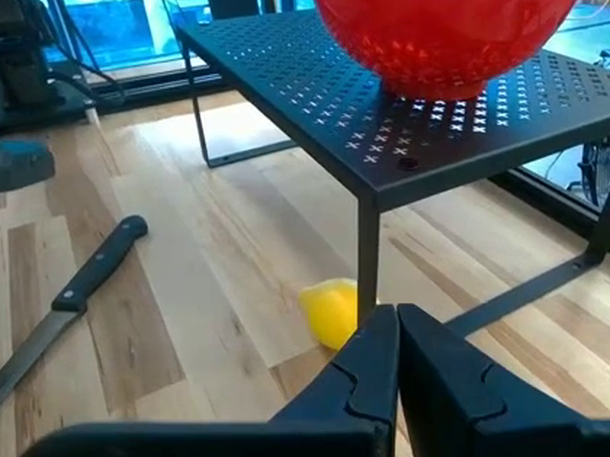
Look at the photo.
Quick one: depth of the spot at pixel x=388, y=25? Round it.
0.21 metres

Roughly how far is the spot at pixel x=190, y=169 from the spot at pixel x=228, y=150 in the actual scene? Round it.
0.05 metres

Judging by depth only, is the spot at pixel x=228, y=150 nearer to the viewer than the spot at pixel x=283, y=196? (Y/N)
N

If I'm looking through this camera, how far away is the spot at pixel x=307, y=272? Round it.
0.36 metres

